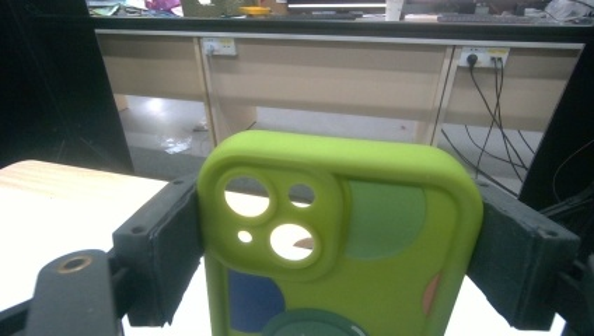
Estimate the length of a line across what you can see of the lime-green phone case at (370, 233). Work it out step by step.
Real size ≈ 7.6 cm
Endpoints: (202, 233), (477, 233)
Size in the image = 477 − 202 = 275 px
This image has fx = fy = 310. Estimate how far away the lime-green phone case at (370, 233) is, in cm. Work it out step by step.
Distance = focal length × real size / size in the image = 310 × 7.6 / 275 = 8.6 cm
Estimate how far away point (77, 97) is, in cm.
125.6
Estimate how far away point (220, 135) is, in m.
1.81
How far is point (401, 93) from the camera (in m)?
1.43
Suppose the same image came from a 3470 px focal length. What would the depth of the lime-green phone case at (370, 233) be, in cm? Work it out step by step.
Distance = focal length × real size / size in the image = 3470 × 7.6 / 275 = 95.9 cm
